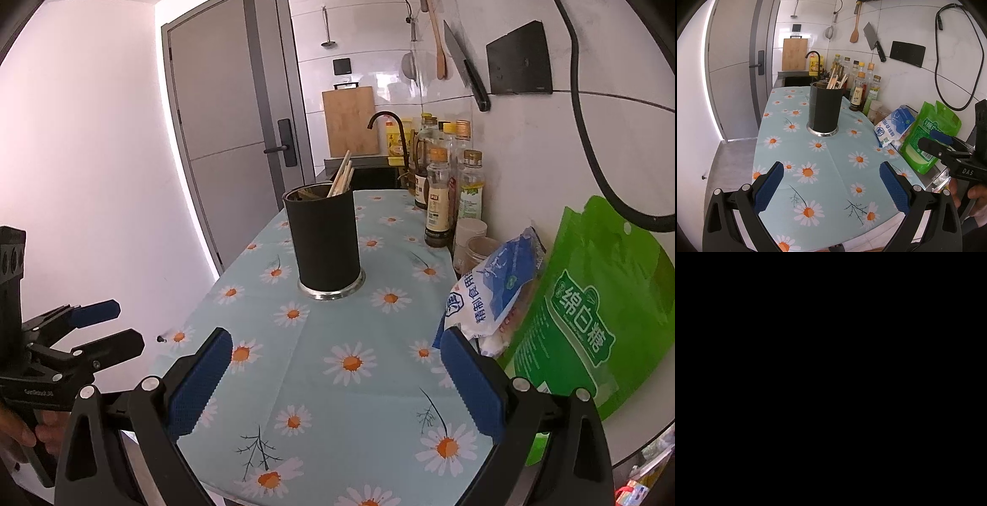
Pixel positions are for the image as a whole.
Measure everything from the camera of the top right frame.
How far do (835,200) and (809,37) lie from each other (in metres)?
1.361

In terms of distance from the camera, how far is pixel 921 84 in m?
0.322

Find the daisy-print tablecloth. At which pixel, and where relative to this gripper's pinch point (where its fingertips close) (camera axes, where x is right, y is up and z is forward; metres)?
(832,166), offset (-0.002, -0.064, 0.182)

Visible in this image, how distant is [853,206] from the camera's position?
226 mm

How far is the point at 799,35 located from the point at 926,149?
1.355 meters

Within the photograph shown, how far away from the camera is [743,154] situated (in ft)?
4.074

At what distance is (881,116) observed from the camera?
0.461 meters

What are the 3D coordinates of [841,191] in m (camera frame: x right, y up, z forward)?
(0.021, -0.146, 0.254)

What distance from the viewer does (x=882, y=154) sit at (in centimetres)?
37.4

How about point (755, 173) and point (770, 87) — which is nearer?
point (755, 173)

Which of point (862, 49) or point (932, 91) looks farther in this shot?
point (862, 49)

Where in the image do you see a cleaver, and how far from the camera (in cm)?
(874, 43), 48.3 cm

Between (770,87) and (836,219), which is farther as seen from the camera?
(770,87)

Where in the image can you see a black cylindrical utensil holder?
(825, 108)

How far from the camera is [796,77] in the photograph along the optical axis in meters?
1.122

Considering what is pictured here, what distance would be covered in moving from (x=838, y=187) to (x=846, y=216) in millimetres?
76

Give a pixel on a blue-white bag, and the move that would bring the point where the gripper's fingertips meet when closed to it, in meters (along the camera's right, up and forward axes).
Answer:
(893, 126), offset (0.231, 0.048, 0.281)

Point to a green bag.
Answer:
(916, 139)

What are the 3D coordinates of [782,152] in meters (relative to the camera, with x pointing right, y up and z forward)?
(-0.146, -0.066, 0.324)

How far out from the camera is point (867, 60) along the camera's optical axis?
0.578 metres

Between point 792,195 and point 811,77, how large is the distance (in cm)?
118.9

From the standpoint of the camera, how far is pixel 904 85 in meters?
0.397

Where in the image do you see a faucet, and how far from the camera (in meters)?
(819, 63), 1.053 meters
